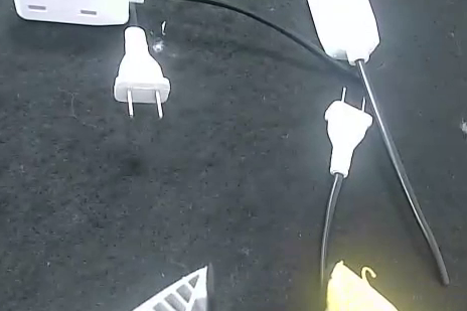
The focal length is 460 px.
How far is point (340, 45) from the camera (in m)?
0.253
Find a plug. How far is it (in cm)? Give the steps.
Position in the image: (140, 82)
Endpoints: (119, 69), (167, 78)
Span in the image = √((167 - 119)² + (78 - 69)²) = 49 px
True span ≈ 2.1 cm
Depth = focal length · true span / span in the image = 460 · 2.1 / 49 = 19.7 cm
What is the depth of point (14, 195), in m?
0.176
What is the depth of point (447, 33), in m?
0.308
